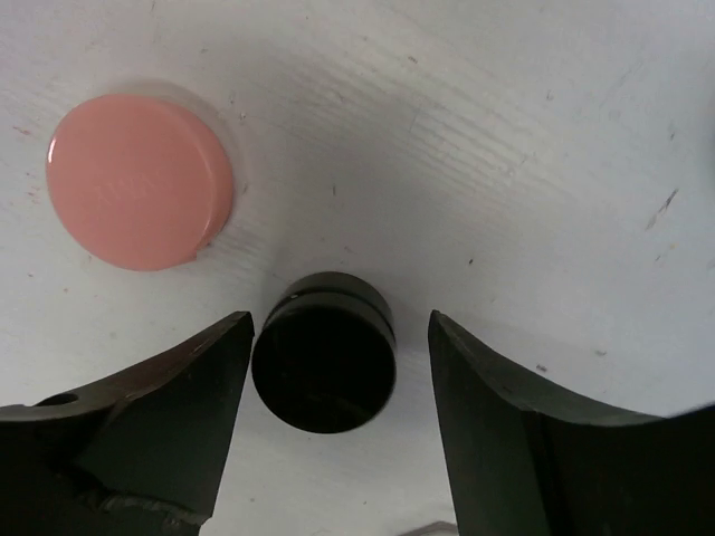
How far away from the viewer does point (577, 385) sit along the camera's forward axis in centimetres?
16.7

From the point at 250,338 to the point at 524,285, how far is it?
0.321 ft

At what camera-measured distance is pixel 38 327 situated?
0.169 metres

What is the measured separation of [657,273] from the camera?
152 mm

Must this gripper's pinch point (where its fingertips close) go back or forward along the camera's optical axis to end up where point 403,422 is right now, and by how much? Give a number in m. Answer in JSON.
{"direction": "forward", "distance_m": 0.026}

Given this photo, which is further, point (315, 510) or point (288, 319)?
point (315, 510)

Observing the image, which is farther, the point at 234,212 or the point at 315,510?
the point at 315,510

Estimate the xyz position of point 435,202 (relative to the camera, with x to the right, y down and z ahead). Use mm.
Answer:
(26, -24, 148)

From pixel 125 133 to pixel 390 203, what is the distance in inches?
3.33

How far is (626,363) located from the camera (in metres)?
0.163

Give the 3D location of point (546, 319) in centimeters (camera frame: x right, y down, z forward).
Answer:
(6.9, 1.7, 15.9)

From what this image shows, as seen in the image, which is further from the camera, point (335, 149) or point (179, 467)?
point (335, 149)

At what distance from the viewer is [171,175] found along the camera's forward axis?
0.435ft

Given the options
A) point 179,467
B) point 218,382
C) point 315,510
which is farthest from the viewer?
point 315,510

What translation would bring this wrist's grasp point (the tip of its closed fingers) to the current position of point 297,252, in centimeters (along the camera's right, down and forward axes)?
(-1.5, -2.4, 0.6)

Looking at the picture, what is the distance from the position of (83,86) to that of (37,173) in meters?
0.036

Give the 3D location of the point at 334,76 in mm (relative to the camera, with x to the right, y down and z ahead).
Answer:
(-7, -62, 137)

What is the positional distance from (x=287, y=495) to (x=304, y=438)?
0.103 feet

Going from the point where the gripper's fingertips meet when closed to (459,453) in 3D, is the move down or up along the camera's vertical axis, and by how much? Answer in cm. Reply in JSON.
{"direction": "down", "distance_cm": 2.8}

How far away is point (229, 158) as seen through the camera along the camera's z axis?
0.480 feet

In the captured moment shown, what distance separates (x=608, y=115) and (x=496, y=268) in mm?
59

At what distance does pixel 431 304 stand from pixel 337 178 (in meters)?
0.056

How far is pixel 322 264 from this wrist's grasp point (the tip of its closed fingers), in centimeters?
2.2

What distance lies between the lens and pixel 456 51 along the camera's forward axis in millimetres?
133

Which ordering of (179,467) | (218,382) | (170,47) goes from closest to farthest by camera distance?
1. (179,467)
2. (218,382)
3. (170,47)

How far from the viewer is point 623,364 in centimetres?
16.3

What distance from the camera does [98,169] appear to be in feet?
0.438
